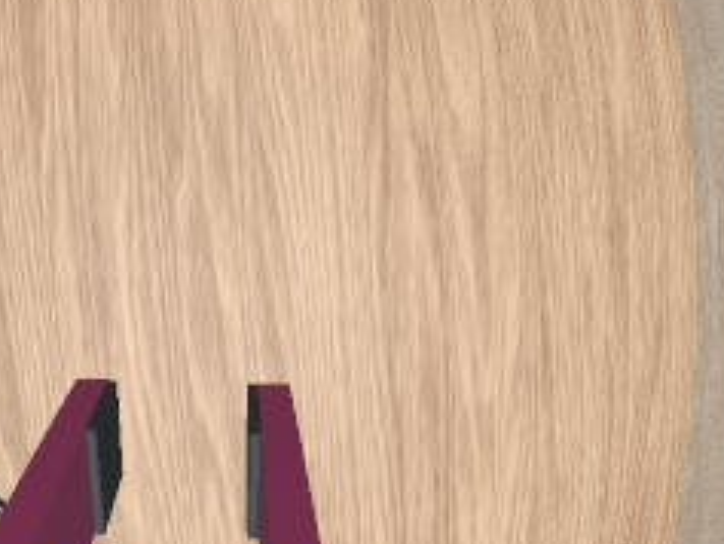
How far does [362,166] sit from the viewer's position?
0.838ft

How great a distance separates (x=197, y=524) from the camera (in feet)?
0.81

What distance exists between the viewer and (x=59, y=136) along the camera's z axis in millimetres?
225

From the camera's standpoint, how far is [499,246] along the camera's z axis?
0.27 m

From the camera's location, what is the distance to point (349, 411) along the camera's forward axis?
0.26 m

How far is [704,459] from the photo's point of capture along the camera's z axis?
129.7 centimetres

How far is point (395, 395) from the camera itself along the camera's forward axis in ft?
0.87

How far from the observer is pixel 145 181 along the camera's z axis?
235 millimetres

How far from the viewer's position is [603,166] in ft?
0.93
